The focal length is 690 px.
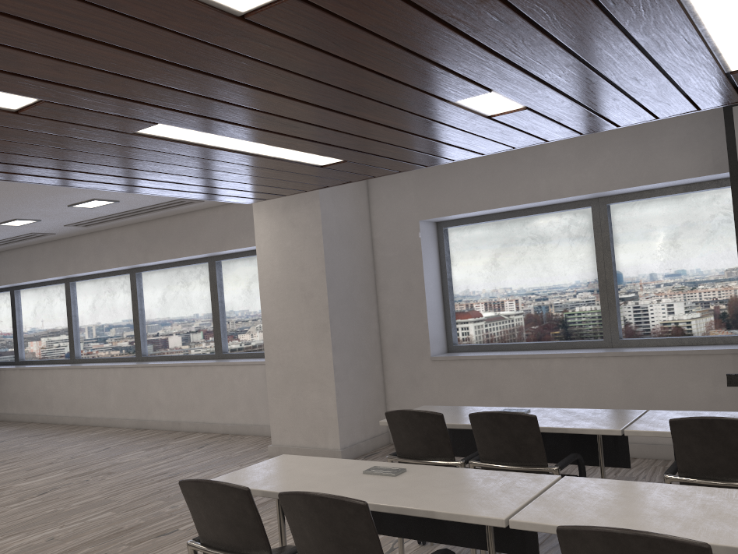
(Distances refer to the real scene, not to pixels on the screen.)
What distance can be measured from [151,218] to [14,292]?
4.62 m

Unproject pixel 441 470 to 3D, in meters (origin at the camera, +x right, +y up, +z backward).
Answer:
(0.32, -0.86, -3.06)

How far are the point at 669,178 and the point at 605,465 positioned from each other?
9.21 ft

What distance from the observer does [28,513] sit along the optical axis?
19.2 feet

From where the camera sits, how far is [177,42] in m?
2.29

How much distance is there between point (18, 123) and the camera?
3.03 metres

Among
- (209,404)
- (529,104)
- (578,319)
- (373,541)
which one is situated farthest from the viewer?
(209,404)

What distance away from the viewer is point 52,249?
1104cm

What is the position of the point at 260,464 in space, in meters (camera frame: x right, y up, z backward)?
(-0.55, -0.94, -3.46)

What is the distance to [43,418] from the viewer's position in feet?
36.9

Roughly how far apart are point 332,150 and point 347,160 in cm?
38

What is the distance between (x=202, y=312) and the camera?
972 cm

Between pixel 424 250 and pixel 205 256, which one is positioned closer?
pixel 424 250

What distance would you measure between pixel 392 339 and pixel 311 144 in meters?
3.85

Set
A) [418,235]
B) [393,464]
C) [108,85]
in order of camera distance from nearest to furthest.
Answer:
[108,85]
[393,464]
[418,235]

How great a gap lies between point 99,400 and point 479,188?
6871 mm

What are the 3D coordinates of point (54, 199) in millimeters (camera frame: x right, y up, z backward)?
(-3409, 836, -7475)

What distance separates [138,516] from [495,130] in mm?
4038

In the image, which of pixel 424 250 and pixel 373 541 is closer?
pixel 373 541

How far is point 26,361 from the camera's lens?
12.2 meters

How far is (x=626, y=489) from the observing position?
2557 mm

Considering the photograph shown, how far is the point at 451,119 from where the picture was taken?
11.9 ft
